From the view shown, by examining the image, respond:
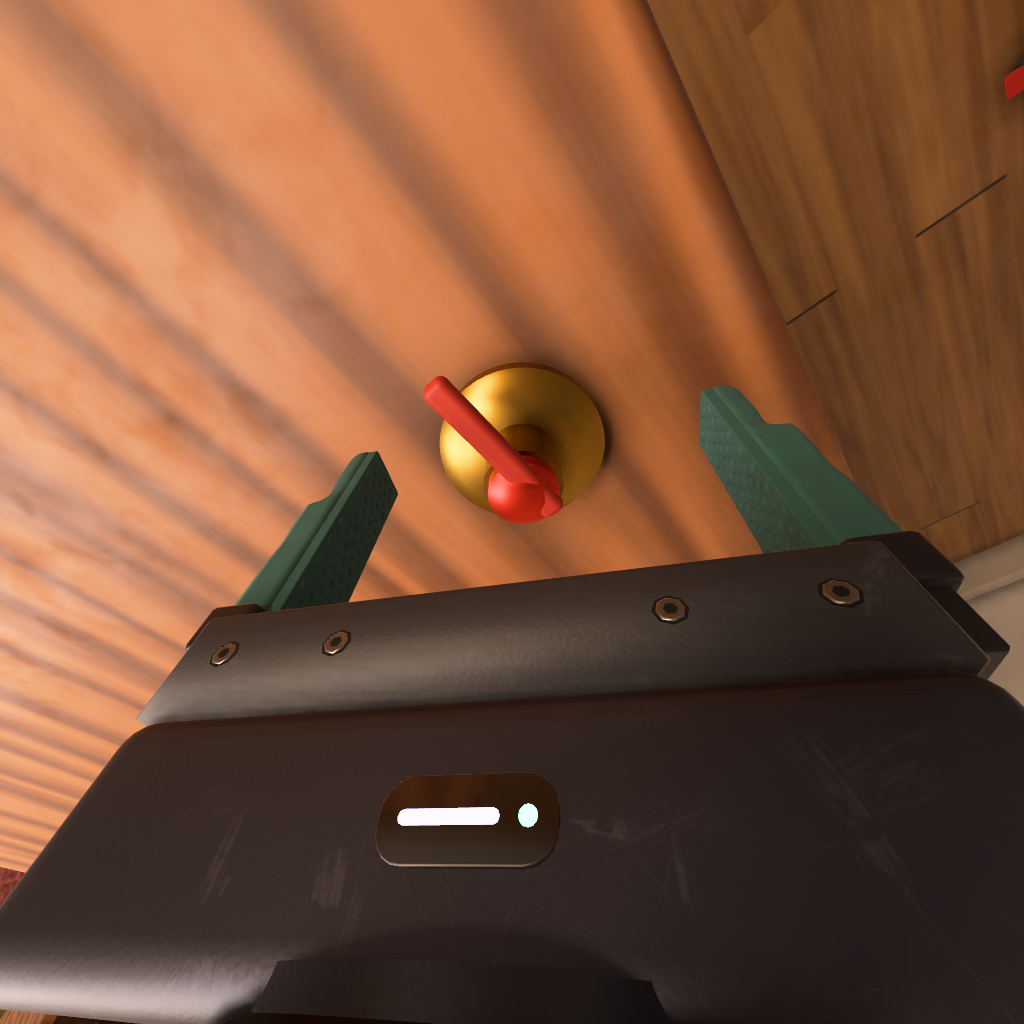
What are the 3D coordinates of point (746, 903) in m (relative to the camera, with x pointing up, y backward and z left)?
(-0.031, -0.034, -0.019)

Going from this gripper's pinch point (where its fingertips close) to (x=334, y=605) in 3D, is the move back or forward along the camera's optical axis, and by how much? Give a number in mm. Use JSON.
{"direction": "back", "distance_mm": 76}

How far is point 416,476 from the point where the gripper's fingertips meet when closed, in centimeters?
8.5

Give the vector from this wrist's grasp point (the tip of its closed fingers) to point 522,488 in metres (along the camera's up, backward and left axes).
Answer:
(-0.014, -0.010, 0.004)

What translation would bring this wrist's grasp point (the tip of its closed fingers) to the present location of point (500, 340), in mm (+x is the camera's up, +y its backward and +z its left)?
(48, -27, 12)

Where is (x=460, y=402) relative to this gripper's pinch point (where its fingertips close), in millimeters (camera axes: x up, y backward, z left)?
(14, 8, 25)

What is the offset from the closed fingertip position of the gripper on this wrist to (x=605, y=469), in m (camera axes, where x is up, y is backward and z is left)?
(-0.002, -0.062, -0.039)

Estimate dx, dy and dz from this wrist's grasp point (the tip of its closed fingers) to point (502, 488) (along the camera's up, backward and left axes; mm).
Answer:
(-14, -11, 11)

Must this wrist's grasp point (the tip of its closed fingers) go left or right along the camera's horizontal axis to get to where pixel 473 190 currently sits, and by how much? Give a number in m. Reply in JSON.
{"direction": "left", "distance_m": 0.021}

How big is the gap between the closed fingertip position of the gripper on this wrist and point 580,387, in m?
0.05

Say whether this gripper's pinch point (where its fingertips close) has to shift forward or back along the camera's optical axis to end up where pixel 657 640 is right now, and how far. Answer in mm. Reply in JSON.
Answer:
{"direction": "back", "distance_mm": 96}

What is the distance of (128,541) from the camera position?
239 mm

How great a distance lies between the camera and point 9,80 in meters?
0.13

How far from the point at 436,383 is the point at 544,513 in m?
0.06

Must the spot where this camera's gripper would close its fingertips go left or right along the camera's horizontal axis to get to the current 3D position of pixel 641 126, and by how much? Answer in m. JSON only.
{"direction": "right", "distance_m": 0.035}

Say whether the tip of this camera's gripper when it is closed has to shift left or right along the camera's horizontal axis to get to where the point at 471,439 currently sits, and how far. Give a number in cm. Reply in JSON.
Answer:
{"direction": "left", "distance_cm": 2.2}

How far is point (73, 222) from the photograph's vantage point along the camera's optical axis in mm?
155

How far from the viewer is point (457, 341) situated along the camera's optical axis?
178 mm
